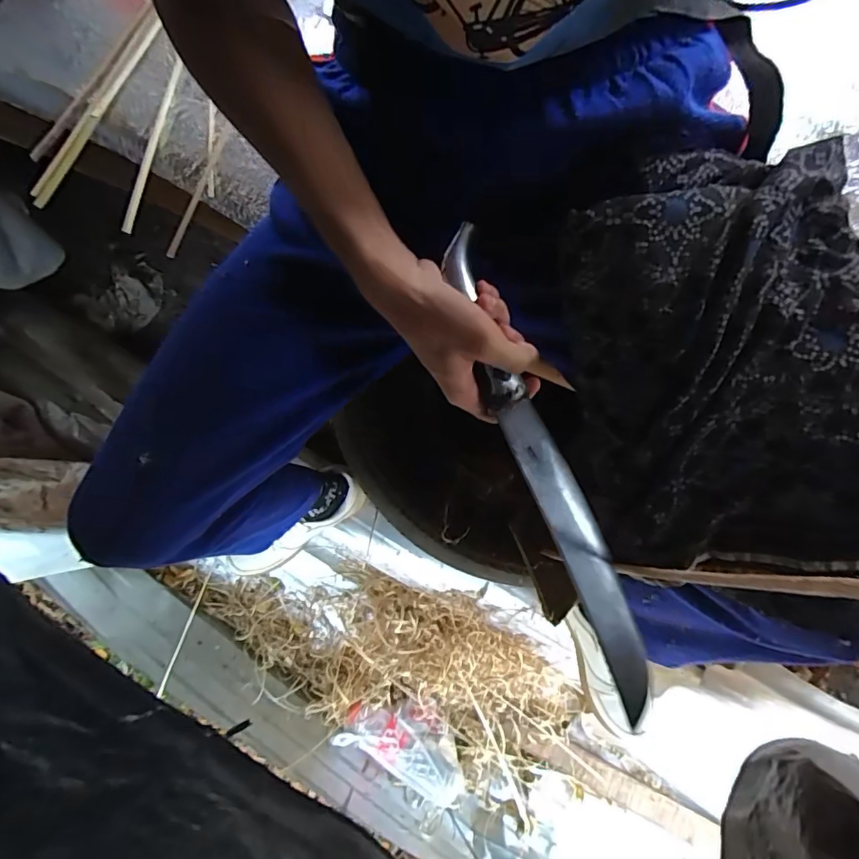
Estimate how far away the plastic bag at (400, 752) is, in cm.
90.5
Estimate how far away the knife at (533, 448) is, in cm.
36.8
